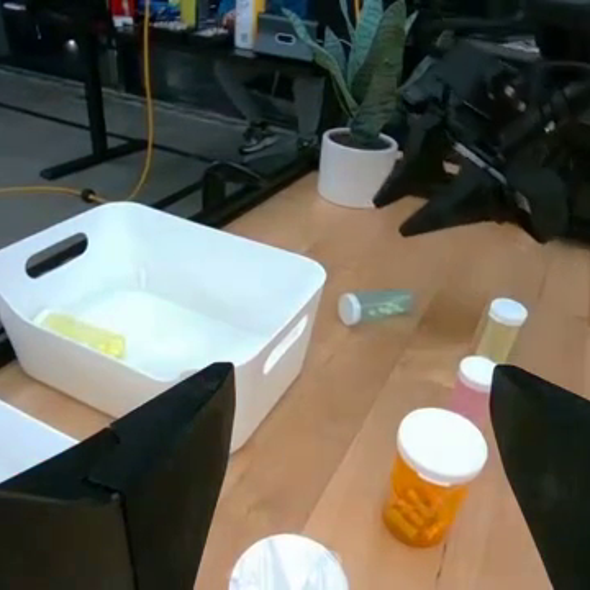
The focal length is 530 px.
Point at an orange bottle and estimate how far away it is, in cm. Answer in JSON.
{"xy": [440, 459], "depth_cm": 25.4}
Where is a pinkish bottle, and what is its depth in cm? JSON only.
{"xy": [469, 402], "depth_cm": 32.4}
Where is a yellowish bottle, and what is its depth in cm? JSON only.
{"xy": [505, 313], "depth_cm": 38.2}
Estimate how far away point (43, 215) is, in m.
2.391
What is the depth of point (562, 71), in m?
0.376
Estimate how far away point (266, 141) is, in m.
3.025
